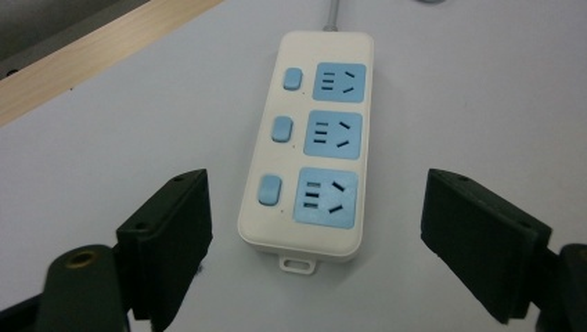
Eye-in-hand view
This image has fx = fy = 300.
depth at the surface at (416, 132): 22.0 centimetres
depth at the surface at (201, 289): 18.6 centimetres
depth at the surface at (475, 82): 23.6 centimetres
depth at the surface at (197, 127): 24.0 centimetres
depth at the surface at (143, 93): 26.4 centimetres
